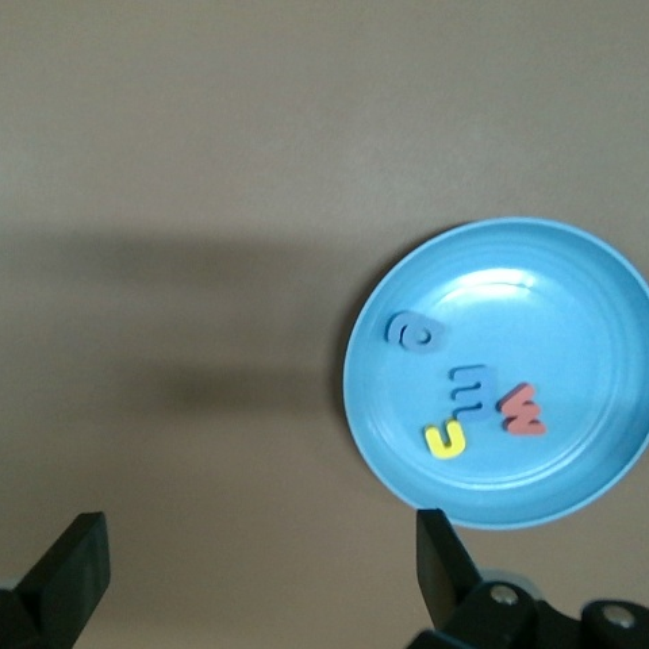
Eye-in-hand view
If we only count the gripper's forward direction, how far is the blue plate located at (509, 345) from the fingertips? 171 mm.
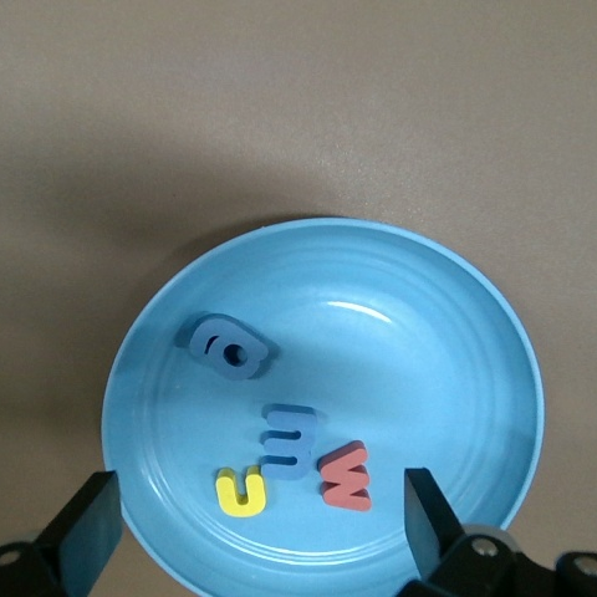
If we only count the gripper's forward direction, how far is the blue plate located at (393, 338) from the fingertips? 63 mm.
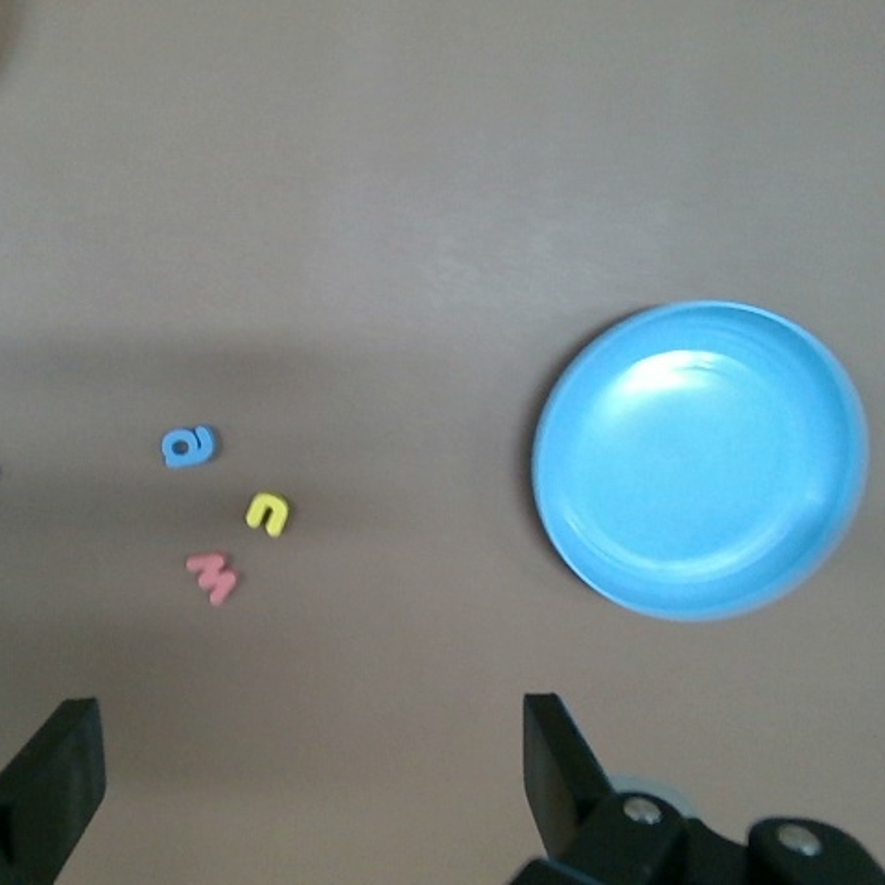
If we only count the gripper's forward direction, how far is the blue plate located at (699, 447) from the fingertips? 286 mm.
